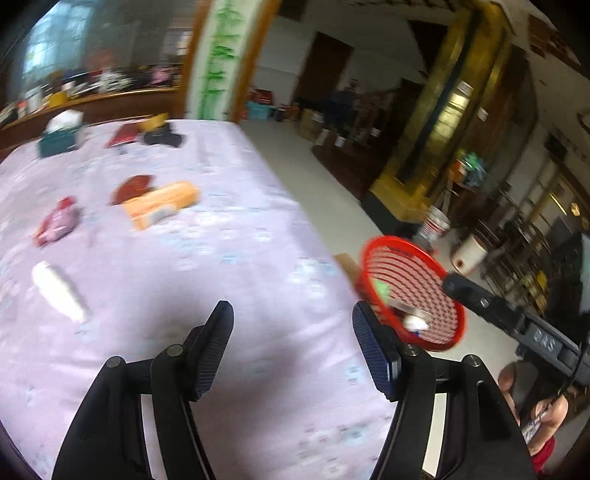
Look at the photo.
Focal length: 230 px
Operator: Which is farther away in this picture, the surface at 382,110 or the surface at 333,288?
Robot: The surface at 382,110.
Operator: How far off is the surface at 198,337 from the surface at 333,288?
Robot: Approximately 20 cm.
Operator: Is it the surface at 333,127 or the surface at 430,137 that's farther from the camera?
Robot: The surface at 333,127.
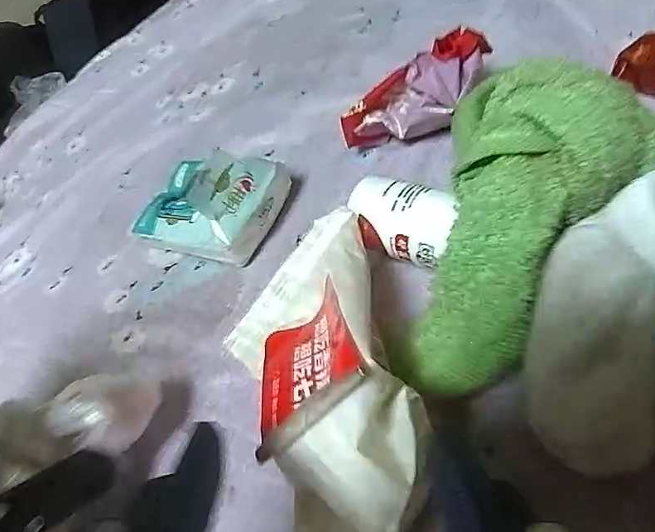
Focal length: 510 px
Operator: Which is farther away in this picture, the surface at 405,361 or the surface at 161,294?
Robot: The surface at 161,294.
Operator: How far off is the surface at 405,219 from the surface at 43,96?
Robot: Approximately 124 cm.
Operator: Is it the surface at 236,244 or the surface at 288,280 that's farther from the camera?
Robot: The surface at 236,244.
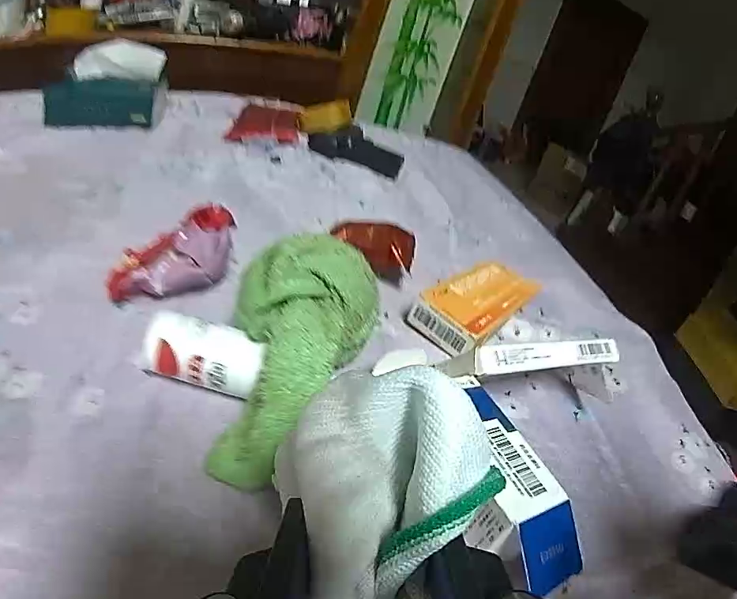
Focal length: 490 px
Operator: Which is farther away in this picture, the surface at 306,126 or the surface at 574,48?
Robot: The surface at 574,48.
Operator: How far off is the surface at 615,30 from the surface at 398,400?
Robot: Approximately 536 cm.
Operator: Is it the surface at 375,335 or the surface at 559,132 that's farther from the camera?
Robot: The surface at 559,132.
